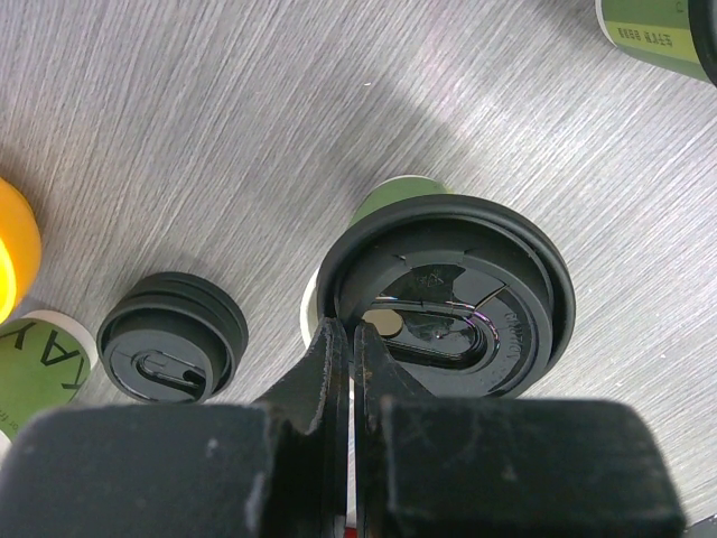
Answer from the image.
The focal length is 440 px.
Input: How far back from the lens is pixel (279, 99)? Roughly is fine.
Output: 24 centimeters
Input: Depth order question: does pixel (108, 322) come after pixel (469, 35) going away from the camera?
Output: Yep
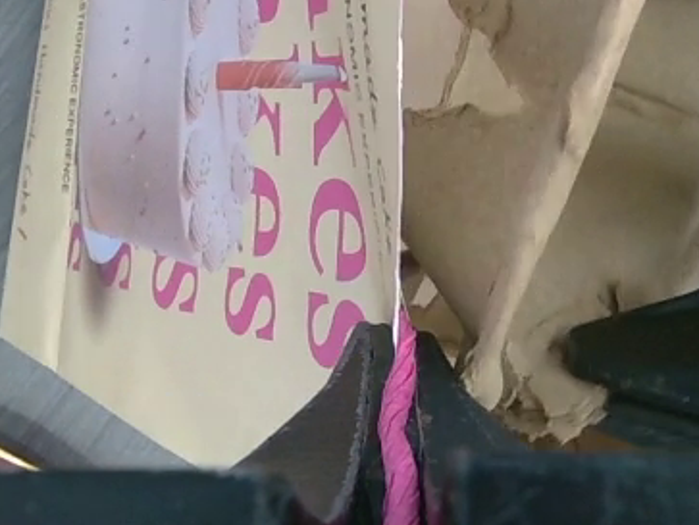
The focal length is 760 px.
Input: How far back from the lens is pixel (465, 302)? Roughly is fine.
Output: 15 centimeters
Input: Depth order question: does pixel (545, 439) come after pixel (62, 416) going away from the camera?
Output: Nope
